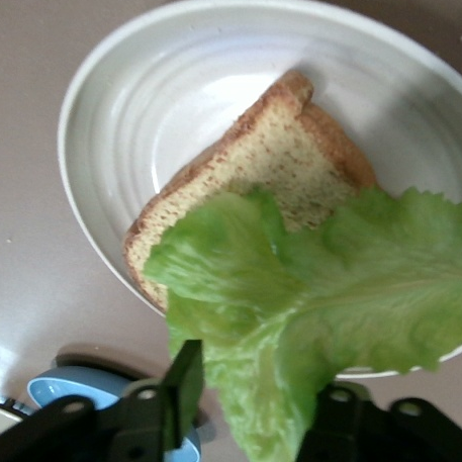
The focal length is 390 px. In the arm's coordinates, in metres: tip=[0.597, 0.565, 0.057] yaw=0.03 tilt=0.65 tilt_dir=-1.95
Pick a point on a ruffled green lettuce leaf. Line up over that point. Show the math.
Ruffled green lettuce leaf: at (360, 289)
Where the gripper would land: (255, 363)
Offset right in the picture ≈ 0.036 m
Offset up in the picture ≈ 0.052 m
Picture right, in the arm's axes = (cos(yaw), sin(yaw)) = (cos(0.03), sin(0.03)) = (1.000, 0.030)
Picture up, in the arm's axes = (-sin(yaw), cos(yaw)) = (-0.030, 1.000)
Move = offset right · picture right + offset up · picture up = 0.036 · (1.000, 0.030) + 0.052 · (-0.030, 1.000) = (0.034, 0.053) m
New position = tip + move = (0.597, 0.565) + (0.034, 0.053) = (0.631, 0.618) m
Distance to move = √(0.034² + 0.053²) = 0.063 m
Lined up to begin with (within 0.02 m)? 0.063 ≥ 0.02, so no
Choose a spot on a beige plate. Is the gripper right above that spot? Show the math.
Beige plate: at (158, 108)
Where the gripper would land: (255, 363)
Offset right in the picture ≈ -0.058 m
Offset up in the picture ≈ 0.083 m
Picture right, in the arm's axes = (cos(yaw), sin(yaw)) = (cos(0.03), sin(0.03)) = (1.000, 0.030)
Picture up, in the arm's axes = (-sin(yaw), cos(yaw)) = (-0.030, 1.000)
Move = offset right · picture right + offset up · picture up = -0.058 · (1.000, 0.030) + 0.083 · (-0.030, 1.000) = (-0.060, 0.081) m
New position = tip + move = (0.597, 0.565) + (-0.060, 0.081) = (0.537, 0.646) m
Distance to move = √((-0.060)² + 0.081²) = 0.101 m
Lined up (within 0.02 m)? 0.101 ≥ 0.02, so no
